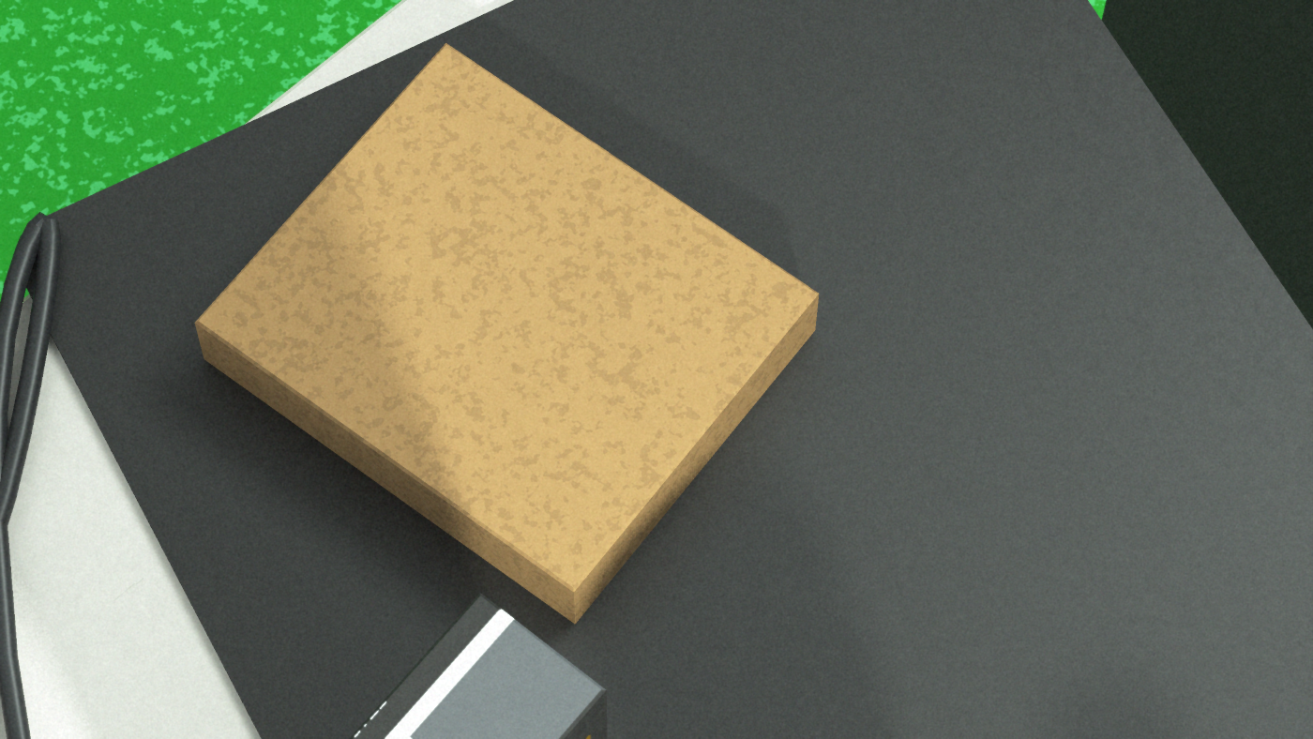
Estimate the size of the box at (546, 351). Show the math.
True size: about 13.7 cm
Endpoints: (316, 186), (704, 464)
Size in the image = sqrt((704 - 316)^2 + (464 - 186)^2) = 477 px
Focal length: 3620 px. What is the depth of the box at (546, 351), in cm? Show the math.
Depth = focal length * true size / size in the image = 3620 * 13.7 / 477 = 104.0 cm
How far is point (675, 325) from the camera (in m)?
1.020
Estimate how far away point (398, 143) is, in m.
1.044
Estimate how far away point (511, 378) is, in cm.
101.3
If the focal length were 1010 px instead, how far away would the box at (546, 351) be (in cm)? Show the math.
Depth = focal length * true size / size in the image = 1010 * 13.7 / 477 = 29.0 cm
